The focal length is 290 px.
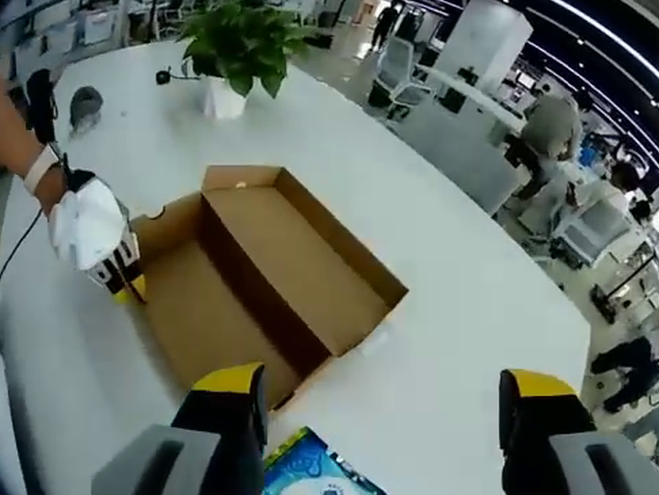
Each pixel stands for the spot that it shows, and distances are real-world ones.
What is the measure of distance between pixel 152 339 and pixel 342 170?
1.828ft

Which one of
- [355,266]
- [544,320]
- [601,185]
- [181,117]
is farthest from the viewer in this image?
[601,185]

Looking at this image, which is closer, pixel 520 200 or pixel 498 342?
pixel 498 342

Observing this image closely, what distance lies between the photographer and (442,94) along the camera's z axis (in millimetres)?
2844

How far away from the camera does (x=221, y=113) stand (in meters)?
0.695

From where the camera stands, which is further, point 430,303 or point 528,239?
point 528,239

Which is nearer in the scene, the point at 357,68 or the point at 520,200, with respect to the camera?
the point at 520,200

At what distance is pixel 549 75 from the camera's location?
3.306m

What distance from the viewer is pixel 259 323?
14.83 inches

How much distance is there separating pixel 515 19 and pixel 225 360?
5.448m

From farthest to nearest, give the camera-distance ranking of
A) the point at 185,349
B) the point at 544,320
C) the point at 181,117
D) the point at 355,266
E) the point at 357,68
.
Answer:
the point at 357,68, the point at 181,117, the point at 544,320, the point at 355,266, the point at 185,349

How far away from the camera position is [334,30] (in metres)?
4.524

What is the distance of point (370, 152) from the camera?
2.630 feet

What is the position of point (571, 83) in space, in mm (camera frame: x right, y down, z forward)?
(4119, -2956, 3045)

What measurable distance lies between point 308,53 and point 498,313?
79.2cm

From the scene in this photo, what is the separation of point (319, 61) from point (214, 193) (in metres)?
4.504

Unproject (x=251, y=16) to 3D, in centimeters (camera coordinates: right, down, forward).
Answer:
(-20.7, -53.7, 49.7)

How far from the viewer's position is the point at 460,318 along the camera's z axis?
19.09 inches

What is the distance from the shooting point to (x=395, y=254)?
550 mm

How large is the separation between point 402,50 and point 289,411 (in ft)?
8.261

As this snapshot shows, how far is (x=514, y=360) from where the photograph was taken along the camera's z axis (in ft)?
1.462

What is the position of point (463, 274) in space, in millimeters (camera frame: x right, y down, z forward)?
(284, 59, 566)

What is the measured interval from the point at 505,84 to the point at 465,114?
2.919 metres
